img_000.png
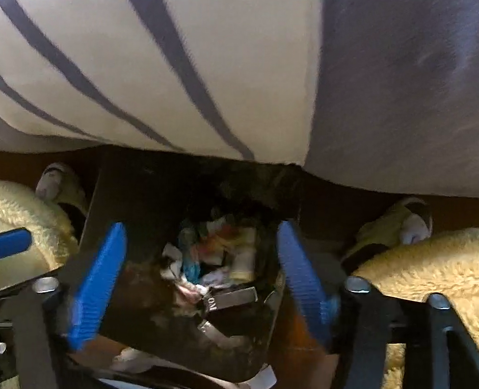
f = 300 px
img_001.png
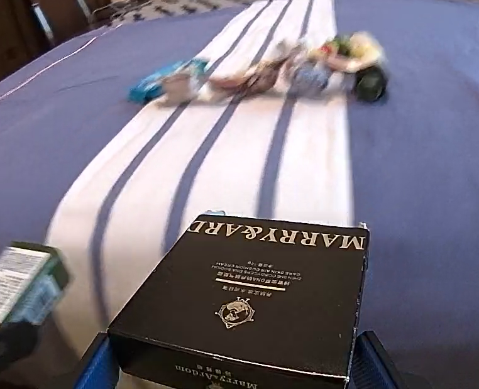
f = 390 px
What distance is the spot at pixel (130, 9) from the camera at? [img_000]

71 millimetres

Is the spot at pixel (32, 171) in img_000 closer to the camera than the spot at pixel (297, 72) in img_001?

no

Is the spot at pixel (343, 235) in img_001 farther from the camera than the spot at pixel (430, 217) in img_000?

no

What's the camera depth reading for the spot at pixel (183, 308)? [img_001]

108 millimetres

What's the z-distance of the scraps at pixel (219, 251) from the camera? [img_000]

442 millimetres

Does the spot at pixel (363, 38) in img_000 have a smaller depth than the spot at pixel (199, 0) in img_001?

yes

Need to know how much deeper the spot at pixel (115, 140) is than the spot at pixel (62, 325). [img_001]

81 millimetres

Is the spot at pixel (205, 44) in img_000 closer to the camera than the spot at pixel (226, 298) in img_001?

yes

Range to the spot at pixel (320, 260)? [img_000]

96 millimetres

